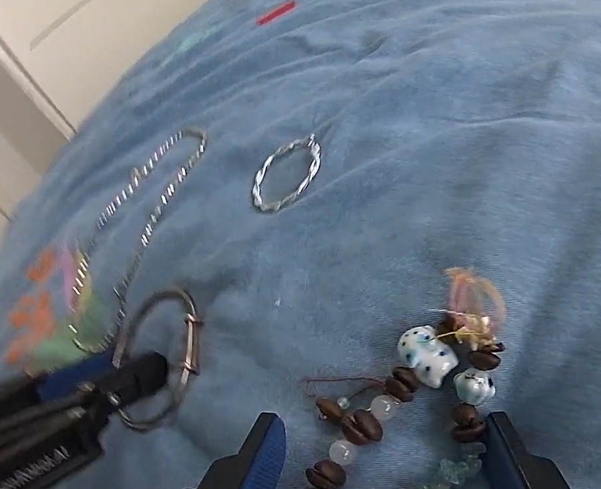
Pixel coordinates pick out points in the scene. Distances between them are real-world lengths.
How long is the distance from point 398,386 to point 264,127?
0.553 ft

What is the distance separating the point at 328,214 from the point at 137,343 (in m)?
0.11

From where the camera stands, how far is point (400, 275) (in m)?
0.13

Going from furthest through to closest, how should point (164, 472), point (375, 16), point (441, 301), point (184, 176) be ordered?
1. point (375, 16)
2. point (184, 176)
3. point (164, 472)
4. point (441, 301)

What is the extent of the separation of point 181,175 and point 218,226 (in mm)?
68

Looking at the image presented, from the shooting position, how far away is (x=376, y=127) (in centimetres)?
18.0

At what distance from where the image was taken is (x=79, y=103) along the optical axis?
99.5cm

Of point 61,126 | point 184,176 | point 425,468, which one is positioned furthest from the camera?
point 61,126

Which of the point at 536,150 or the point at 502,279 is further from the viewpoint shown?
the point at 536,150

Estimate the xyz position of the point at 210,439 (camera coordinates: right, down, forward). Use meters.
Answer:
(-0.036, 0.069, 0.135)

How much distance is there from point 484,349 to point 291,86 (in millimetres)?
203

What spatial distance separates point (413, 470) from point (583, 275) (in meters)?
0.07

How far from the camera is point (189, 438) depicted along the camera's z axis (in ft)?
0.46

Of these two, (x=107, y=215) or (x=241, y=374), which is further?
(x=107, y=215)

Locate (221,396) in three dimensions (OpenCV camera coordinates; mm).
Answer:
(-31, 55, 143)

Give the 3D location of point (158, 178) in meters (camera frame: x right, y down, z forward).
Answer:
(-0.097, -0.047, 0.262)

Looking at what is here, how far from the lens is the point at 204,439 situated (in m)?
0.14

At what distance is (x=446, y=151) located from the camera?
0.497 feet

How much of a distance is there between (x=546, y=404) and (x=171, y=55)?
583mm

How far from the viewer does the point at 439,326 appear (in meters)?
0.11

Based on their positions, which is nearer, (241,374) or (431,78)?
(241,374)

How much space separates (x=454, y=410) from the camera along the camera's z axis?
0.10 m

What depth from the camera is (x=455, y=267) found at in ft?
0.39
